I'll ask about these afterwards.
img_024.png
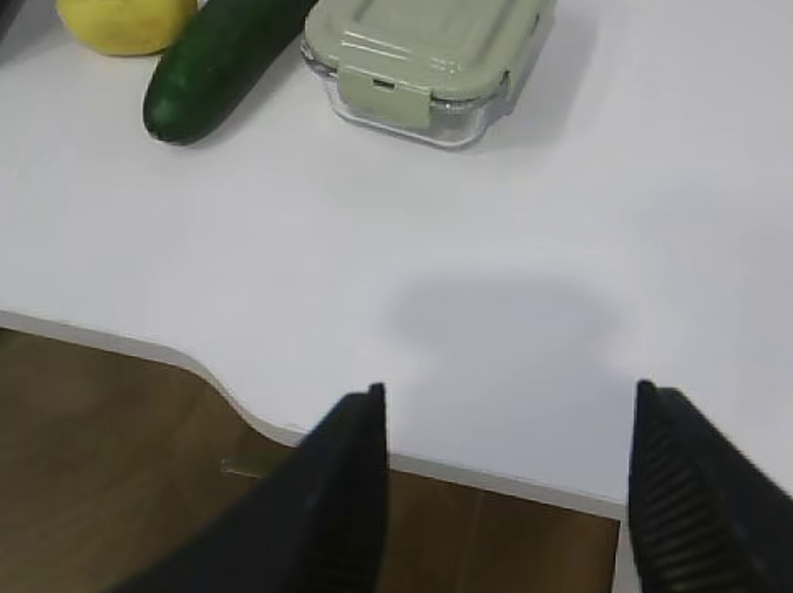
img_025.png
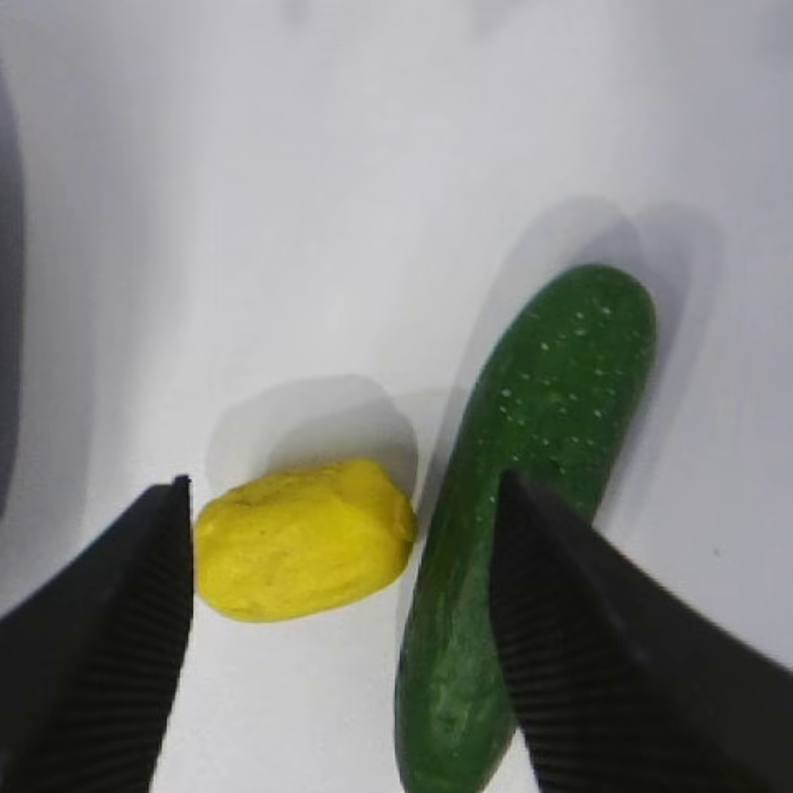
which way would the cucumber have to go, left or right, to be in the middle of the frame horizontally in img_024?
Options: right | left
right
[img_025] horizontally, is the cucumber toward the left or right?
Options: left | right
right
